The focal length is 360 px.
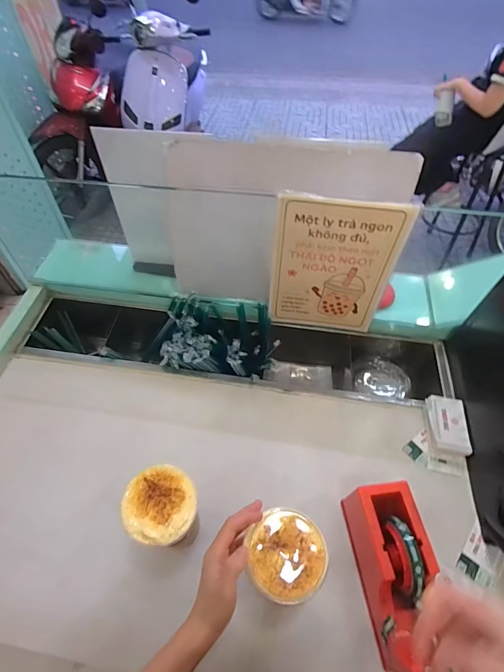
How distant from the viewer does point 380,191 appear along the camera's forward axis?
60.5 centimetres

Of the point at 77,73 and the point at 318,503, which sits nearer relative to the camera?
the point at 318,503

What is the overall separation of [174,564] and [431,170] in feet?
7.51

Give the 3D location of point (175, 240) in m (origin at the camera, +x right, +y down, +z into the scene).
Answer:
(-0.151, -0.187, 0.703)

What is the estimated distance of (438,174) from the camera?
2081 millimetres

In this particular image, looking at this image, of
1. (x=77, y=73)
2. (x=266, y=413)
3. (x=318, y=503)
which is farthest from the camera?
(x=77, y=73)

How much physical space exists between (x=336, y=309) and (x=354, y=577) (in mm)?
450

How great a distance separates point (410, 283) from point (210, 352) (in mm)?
484

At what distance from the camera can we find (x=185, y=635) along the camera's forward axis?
353 mm

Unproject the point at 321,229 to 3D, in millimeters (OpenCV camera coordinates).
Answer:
(112, -170, 586)

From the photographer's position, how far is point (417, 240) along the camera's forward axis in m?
2.59

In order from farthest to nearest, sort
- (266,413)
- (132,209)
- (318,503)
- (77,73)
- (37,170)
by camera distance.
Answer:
(77,73), (37,170), (132,209), (266,413), (318,503)

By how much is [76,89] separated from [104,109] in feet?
0.82

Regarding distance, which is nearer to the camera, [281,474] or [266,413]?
[281,474]

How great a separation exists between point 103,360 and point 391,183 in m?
0.62

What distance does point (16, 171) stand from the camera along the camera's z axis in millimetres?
1712

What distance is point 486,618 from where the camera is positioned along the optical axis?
0.959 feet

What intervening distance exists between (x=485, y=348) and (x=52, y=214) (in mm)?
2196

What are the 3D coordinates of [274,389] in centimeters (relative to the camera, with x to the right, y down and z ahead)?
(4.2, 10.4, 69.7)

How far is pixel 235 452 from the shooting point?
2.054 feet

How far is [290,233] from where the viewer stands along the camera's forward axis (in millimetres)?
603

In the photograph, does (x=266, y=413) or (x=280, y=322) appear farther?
(x=280, y=322)

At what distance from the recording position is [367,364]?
79.5 centimetres
